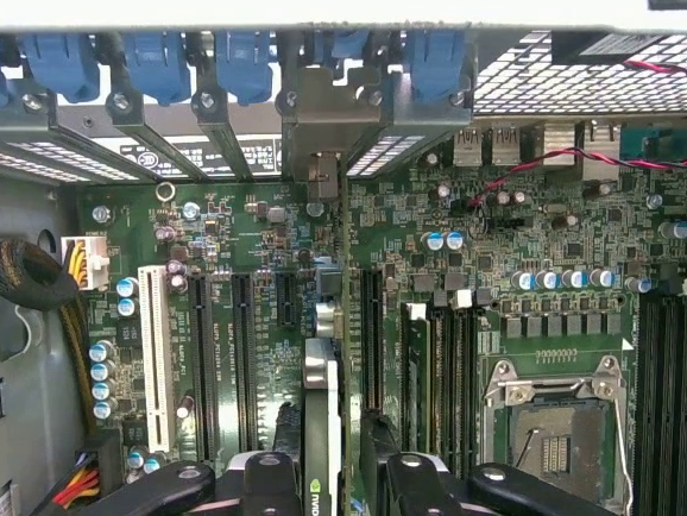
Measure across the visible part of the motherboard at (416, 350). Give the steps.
Physical span ~ 27.1 cm
Edges: (95, 377), (639, 333)
Span in pixels = sqrt((639 - 95)**2 + (377 - 333)**2) = 546 px
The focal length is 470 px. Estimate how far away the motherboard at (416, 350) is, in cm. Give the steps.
Distance = focal length * physical span / span in pixels = 470 * 27.1 / 546 = 23.3 cm
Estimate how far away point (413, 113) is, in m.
0.115
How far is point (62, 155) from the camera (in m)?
0.144
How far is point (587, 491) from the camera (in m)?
0.242
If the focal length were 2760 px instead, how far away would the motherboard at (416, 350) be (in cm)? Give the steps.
Distance = focal length * physical span / span in pixels = 2760 * 27.1 / 546 = 137.0 cm
